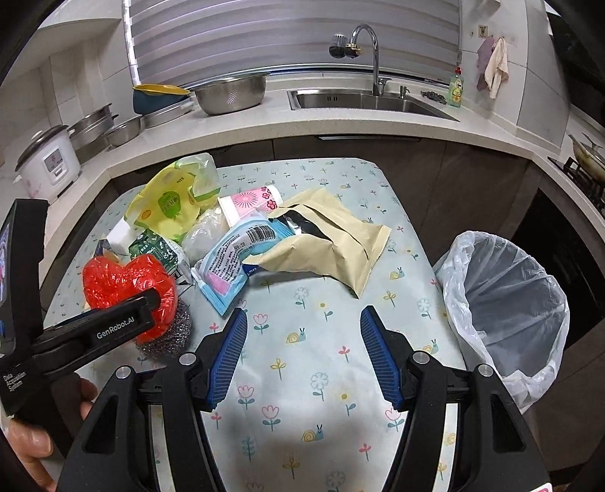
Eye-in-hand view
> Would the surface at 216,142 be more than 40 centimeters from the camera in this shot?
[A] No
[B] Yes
B
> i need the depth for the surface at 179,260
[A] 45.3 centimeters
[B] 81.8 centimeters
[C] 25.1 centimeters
C
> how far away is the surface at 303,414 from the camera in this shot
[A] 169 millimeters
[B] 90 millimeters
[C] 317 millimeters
A
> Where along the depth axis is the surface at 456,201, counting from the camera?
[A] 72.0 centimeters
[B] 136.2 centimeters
A
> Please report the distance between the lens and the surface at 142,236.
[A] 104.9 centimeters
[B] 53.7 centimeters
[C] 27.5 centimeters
C
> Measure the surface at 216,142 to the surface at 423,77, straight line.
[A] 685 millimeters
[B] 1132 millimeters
B
